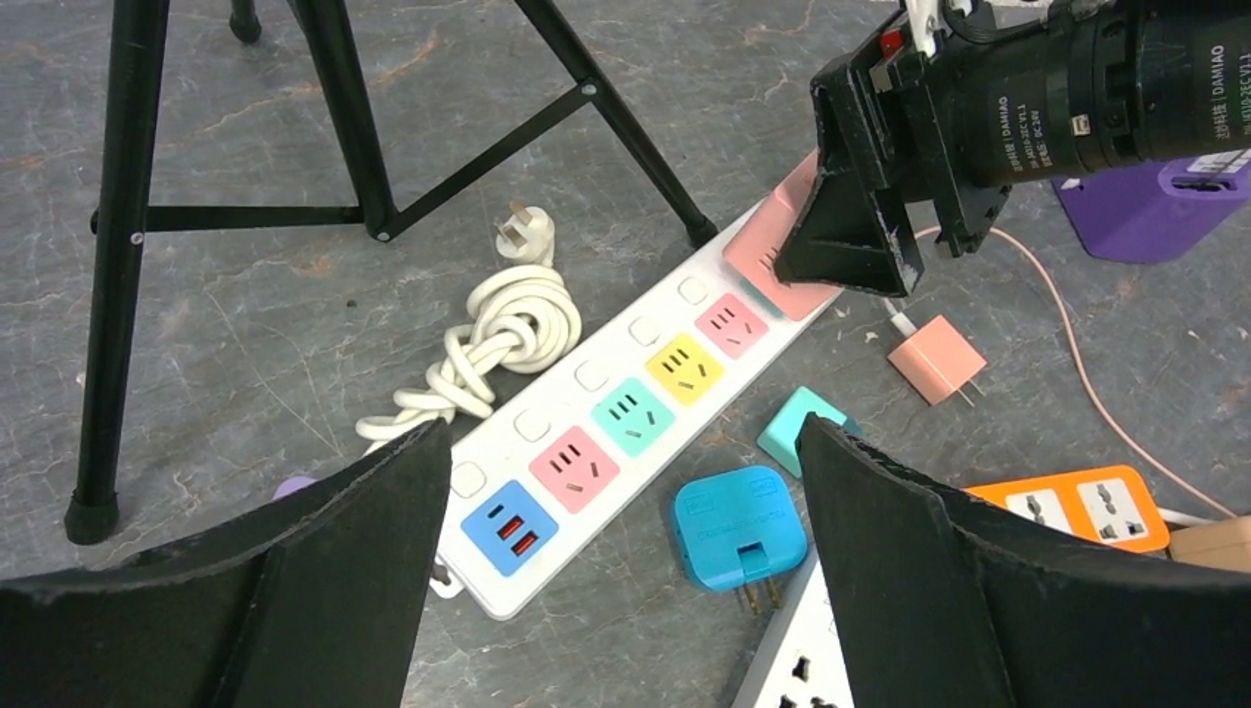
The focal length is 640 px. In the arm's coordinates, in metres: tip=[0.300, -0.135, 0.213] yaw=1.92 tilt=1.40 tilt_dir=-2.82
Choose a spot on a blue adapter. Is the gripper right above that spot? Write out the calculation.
Blue adapter: at (736, 516)
Going straight down, the gripper lands at: (569, 588)
Offset right in the image ≈ 0.085 m
Offset up in the image ≈ 0.035 m
Image right, in the arm's axes = (cos(yaw), sin(yaw)) = (cos(1.92), sin(1.92)) = (-0.342, 0.940)
Image up, in the arm's axes = (-sin(yaw), cos(yaw)) = (-0.940, -0.342)
Move = offset right · image right + offset up · image up = 0.085 · (-0.342, 0.940) + 0.035 · (-0.940, -0.342) = (-0.062, 0.068) m
New position = tip + move = (0.300, -0.135) + (-0.062, 0.068) = (0.238, -0.067) m
Distance to move = √((-0.062)² + 0.068²) = 0.092 m
Lined up (within 0.02 m)? 0.092 ≥ 0.02, so no
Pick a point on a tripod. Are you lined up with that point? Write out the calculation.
Tripod: at (123, 220)
Going straight down, the gripper lands at: (569, 588)
Offset right in the image ≈ -0.167 m
Offset up in the image ≈ 0.093 m
Image right, in the arm's axes = (cos(yaw), sin(yaw)) = (cos(1.92), sin(1.92)) = (-0.342, 0.940)
Image up, in the arm's axes = (-sin(yaw), cos(yaw)) = (-0.940, -0.342)
Move = offset right · image right + offset up · image up = -0.167 · (-0.342, 0.940) + 0.093 · (-0.940, -0.342) = (-0.030, -0.189) m
New position = tip + move = (0.300, -0.135) + (-0.030, -0.189) = (0.270, -0.324) m
Distance to move = √((-0.030)² + (-0.189)²) = 0.191 m
Lined up (within 0.02 m)? 0.191 ≥ 0.02, so no
